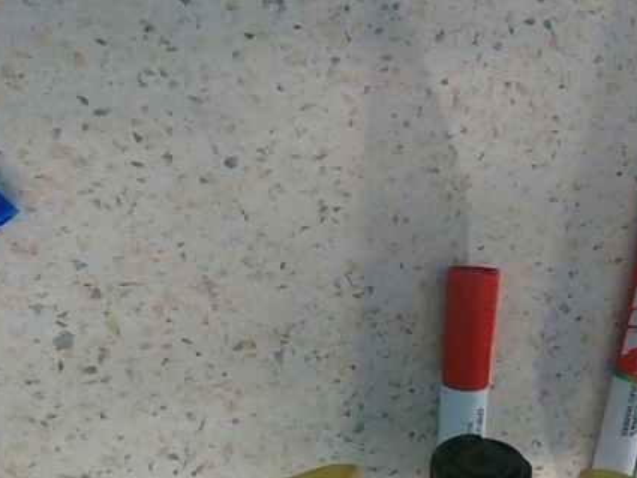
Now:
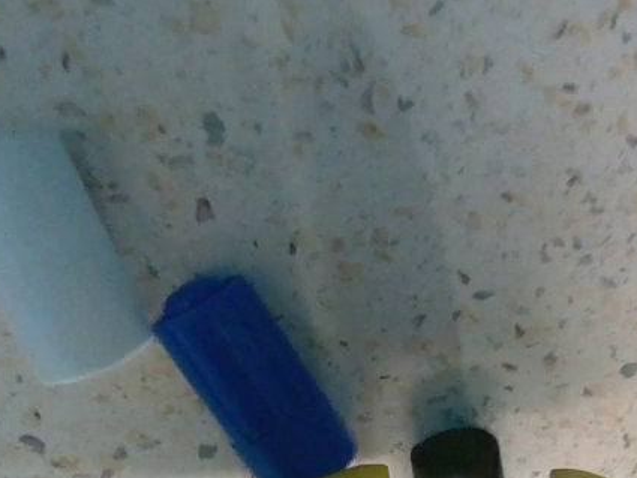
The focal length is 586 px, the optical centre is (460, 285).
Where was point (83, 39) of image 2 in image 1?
out of view
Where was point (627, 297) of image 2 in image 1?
[212, 109]
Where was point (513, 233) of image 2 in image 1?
[111, 67]
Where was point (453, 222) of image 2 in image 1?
[62, 61]
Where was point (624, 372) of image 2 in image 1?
[226, 164]
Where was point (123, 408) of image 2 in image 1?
out of view
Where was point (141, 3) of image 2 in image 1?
out of view
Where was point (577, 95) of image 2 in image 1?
out of view
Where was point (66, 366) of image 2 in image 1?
out of view
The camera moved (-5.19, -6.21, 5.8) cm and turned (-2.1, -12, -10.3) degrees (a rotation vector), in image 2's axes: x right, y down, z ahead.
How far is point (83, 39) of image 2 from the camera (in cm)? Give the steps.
Same point in image 1: out of view, so can't triangulate
Estimated depth ≈ 7.7 cm
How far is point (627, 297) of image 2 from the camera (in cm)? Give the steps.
Same point in image 1: (212, 109)
Lens distortion: small
With the camera's turn undone = (212, 109) rotated by (2.1, 12, 10.3) degrees = (379, 67)
Parallax in x = 379 - 627 = -248 px
Pixels from centre = 379 - 460 = -81 px
Depth = (focal length * move right - pixels from centre * move ahead) / parallax = (586 * (-5.19) - (-81) * 5.8) / (-248) = (-3041.34 - (-469.8)) / (-248) = -2571.54 / (-248) = 10.4 cm
